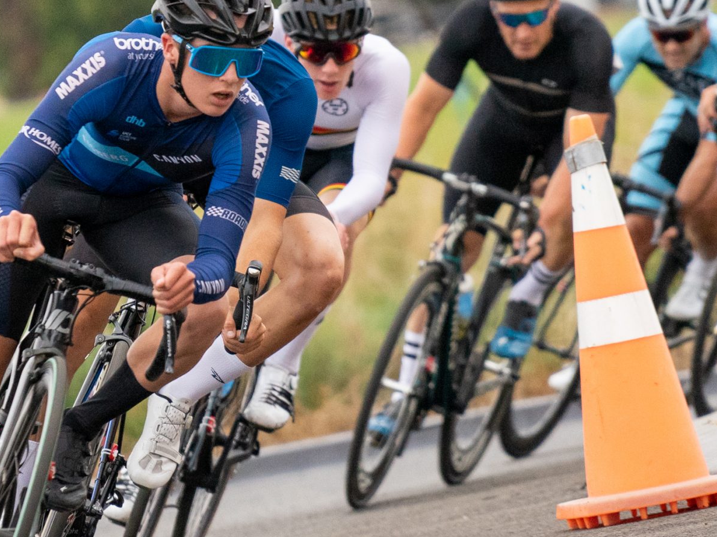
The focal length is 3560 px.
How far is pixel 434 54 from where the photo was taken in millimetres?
17793

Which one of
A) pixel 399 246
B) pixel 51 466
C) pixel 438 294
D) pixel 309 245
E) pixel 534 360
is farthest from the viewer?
pixel 399 246

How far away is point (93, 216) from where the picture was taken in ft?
39.2

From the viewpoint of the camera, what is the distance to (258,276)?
1061 centimetres

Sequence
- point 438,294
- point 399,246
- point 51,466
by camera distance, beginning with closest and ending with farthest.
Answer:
point 51,466, point 438,294, point 399,246

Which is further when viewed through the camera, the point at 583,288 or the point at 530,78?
the point at 530,78

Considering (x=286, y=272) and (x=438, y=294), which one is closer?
(x=286, y=272)

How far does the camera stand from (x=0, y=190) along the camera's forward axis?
10462mm

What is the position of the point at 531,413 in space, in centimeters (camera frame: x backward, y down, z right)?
(-2046, 83, 99)

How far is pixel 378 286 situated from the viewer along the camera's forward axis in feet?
95.1

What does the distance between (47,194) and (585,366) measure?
76.5 inches

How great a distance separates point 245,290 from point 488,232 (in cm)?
721

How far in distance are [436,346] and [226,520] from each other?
5.98ft

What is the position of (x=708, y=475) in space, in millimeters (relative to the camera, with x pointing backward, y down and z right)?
(-12059, 699, 1181)

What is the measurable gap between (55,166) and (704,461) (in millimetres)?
2409

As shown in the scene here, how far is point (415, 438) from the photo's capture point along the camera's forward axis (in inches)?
903

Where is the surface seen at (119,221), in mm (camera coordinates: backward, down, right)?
(-12104, -160, -814)

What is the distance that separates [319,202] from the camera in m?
13.9

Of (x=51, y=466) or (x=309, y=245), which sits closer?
(x=51, y=466)

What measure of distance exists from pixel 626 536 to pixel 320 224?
257 cm

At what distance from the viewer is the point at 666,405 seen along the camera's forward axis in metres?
11.9

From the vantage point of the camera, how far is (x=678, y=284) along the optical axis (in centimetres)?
2029

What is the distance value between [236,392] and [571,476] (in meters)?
1.78
